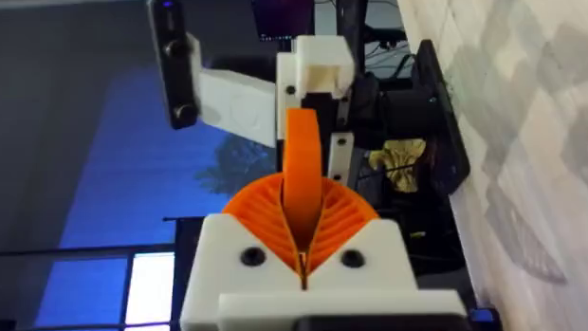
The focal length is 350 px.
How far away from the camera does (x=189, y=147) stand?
8.495ft

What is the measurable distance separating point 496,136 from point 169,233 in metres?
2.337

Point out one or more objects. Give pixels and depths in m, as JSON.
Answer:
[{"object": "wedge", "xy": [303, 156], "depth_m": 0.173}]

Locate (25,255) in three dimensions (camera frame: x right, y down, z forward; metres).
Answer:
(-1.786, 0.599, 2.310)

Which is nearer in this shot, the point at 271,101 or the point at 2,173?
the point at 271,101

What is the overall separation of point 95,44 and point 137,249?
6.006ft

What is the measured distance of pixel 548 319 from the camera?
0.257 metres

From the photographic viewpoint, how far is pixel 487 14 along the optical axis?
314mm

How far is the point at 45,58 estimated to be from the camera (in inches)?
113.27

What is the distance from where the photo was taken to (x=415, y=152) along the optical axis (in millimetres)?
1550

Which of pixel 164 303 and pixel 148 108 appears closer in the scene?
pixel 164 303

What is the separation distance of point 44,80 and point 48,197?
1028 millimetres

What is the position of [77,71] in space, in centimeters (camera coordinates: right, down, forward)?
(-177.3, -77.0, 282.9)

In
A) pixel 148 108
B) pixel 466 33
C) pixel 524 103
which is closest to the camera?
pixel 524 103

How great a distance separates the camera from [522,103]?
273mm

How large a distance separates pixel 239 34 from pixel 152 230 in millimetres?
1769

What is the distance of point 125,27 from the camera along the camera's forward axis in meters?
3.009

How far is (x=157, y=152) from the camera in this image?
256.9 cm
